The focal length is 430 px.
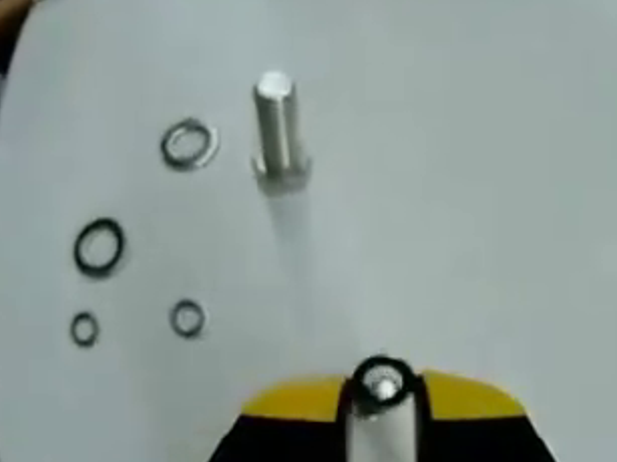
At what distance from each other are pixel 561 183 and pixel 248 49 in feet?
0.77

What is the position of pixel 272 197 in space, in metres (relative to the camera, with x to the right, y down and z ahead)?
(-0.020, -0.018, 0.232)

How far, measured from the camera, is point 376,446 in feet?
0.57

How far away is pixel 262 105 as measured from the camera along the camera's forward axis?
0.604 ft

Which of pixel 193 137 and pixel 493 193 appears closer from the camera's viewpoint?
pixel 493 193

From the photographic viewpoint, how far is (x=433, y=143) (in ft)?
0.81

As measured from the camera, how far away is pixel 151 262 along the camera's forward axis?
217 millimetres

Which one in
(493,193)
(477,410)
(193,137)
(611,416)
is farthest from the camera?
(193,137)

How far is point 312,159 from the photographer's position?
0.24m

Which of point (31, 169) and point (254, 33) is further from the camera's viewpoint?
point (254, 33)

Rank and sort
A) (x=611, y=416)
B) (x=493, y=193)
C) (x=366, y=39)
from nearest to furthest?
(x=611, y=416) < (x=493, y=193) < (x=366, y=39)

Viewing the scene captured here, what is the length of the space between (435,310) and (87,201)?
206mm

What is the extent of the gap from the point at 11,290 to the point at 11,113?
15.1 centimetres

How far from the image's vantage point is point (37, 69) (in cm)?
29.1

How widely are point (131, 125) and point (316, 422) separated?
236 millimetres

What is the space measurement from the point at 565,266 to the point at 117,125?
0.954 ft

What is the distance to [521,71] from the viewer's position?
277 millimetres

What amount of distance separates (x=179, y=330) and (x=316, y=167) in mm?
116

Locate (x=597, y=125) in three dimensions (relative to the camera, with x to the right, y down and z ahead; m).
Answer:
(0.211, -0.074, 0.253)

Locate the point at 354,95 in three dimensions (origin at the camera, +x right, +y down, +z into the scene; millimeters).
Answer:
(29, -87, 264)

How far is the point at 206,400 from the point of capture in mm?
186

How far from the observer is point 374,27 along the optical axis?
0.30 meters

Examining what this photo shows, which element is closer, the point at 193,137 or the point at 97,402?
the point at 97,402
